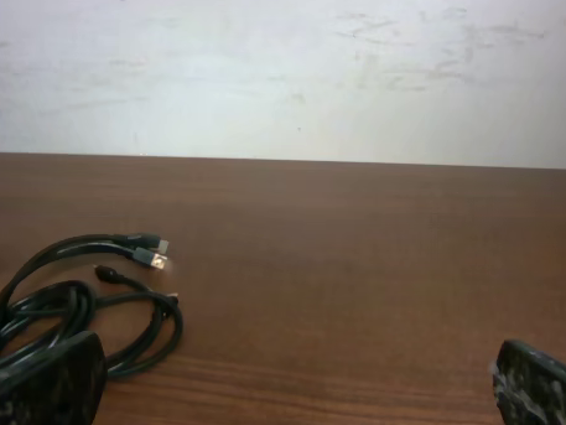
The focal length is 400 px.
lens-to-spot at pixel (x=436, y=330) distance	31.7 centimetres
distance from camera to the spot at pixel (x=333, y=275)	38.5 centimetres
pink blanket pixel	pink blanket not visible
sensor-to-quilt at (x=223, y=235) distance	can't see any quilt
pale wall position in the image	(x=306, y=68)
